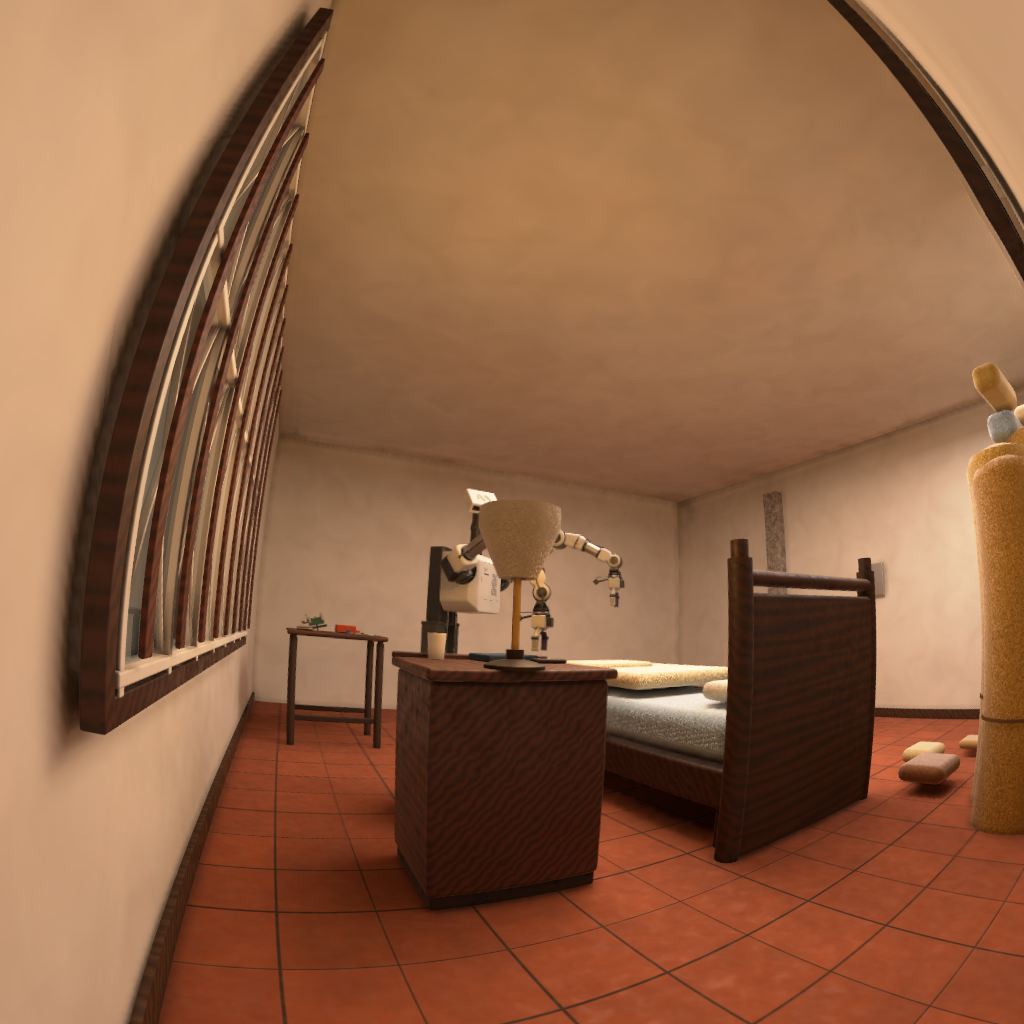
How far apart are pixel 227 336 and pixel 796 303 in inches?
118.22

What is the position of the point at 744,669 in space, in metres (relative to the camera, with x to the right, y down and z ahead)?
(0.841, 0.570, 1.720)

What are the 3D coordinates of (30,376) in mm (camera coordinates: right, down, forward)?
(-521, -147, 387)

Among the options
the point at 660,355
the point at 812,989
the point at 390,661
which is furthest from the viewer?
the point at 390,661

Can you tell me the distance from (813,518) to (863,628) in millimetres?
3474

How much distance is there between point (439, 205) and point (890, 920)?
3.263m

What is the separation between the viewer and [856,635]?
2083 mm

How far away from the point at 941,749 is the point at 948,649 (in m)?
1.873

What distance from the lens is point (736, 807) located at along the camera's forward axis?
5.247 ft

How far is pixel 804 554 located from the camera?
521.2cm

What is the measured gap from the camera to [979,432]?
11.064 feet

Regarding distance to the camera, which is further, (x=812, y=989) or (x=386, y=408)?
(x=386, y=408)

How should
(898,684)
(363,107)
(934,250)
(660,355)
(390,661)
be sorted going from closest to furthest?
(363,107), (934,250), (660,355), (898,684), (390,661)

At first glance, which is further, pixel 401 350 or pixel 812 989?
pixel 401 350

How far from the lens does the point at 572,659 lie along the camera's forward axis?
20.369 ft

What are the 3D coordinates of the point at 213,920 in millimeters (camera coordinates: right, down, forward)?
(-815, 1115, 964)

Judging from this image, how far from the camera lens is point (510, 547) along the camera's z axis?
61.13 inches

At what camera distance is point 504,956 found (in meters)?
1.031

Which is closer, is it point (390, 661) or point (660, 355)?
point (660, 355)

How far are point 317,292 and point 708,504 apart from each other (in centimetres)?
561.9

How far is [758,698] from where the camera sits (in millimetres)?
1730

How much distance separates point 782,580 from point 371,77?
252.9cm

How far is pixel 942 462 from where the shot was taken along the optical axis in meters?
3.738
